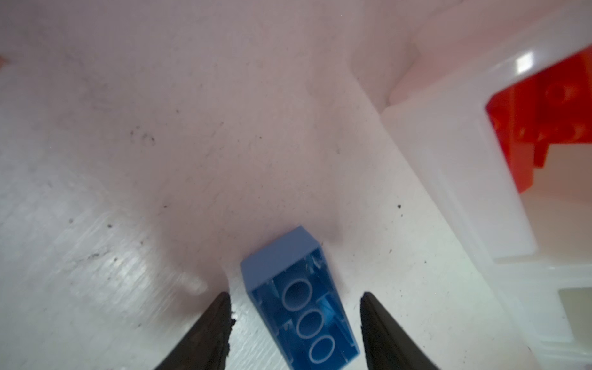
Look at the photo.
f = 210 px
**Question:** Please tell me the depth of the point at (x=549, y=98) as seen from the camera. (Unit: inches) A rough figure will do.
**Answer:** approximately 4 inches

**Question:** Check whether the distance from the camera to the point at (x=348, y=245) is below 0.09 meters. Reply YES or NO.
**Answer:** NO

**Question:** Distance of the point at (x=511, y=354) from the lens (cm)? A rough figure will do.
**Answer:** approximately 24 centimeters

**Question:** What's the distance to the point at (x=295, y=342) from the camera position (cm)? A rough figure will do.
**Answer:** approximately 9 centimeters

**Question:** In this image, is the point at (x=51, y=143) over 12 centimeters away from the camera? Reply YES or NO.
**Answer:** NO

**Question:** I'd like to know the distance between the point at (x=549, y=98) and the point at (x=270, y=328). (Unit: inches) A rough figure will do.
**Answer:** approximately 6 inches

